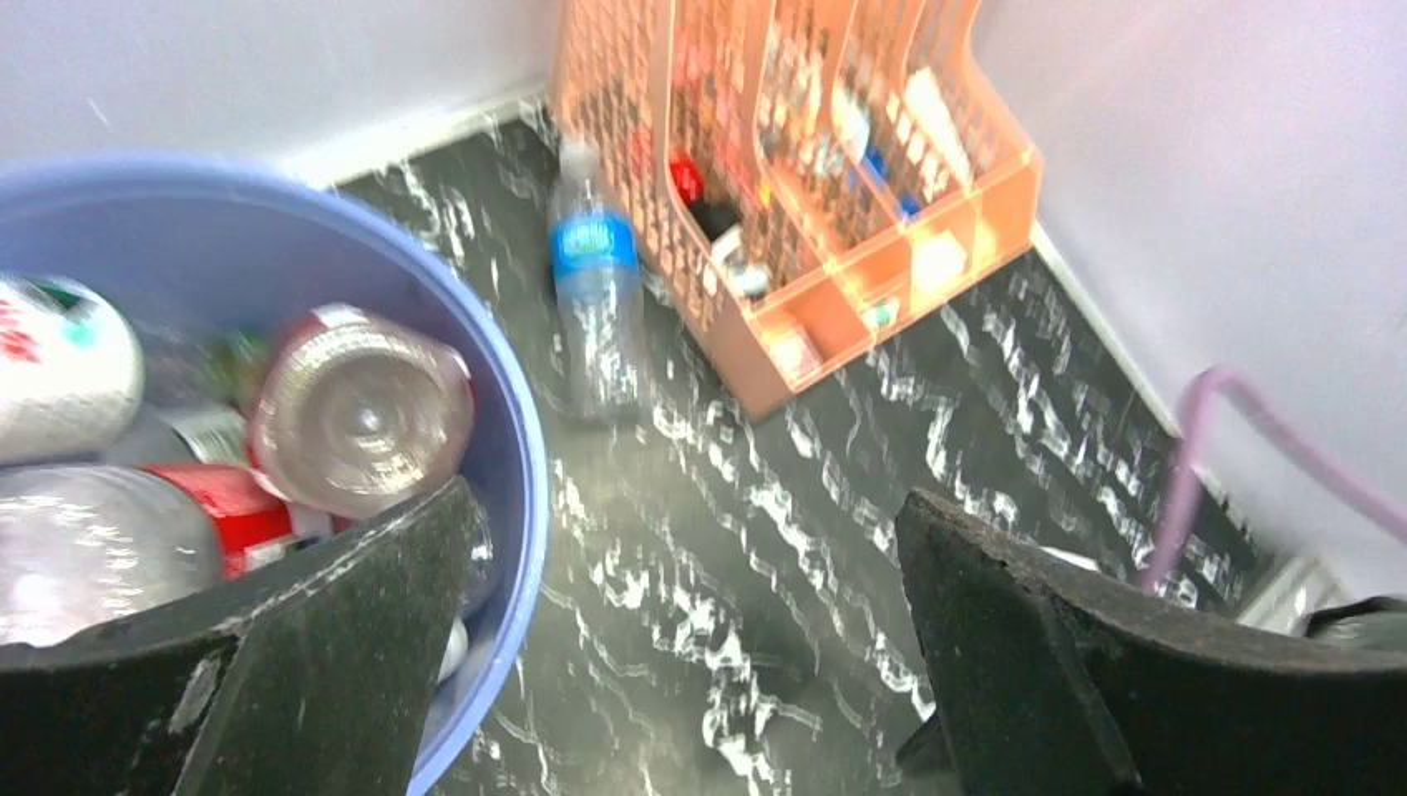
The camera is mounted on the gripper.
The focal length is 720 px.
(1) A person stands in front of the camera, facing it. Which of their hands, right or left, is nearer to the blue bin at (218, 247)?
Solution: Right.
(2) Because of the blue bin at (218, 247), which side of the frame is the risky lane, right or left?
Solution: Left.
